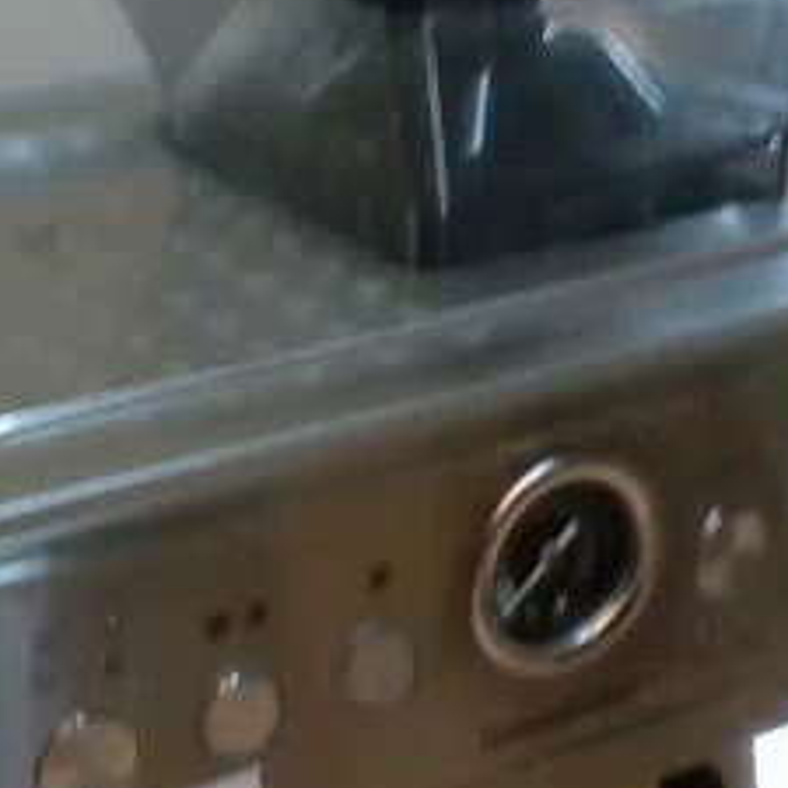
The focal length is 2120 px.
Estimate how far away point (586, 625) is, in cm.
42.2
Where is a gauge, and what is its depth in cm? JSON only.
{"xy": [565, 572], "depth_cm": 41.7}
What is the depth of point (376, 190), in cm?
46.5
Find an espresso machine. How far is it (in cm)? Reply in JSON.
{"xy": [285, 488], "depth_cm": 37.0}
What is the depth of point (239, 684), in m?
0.378
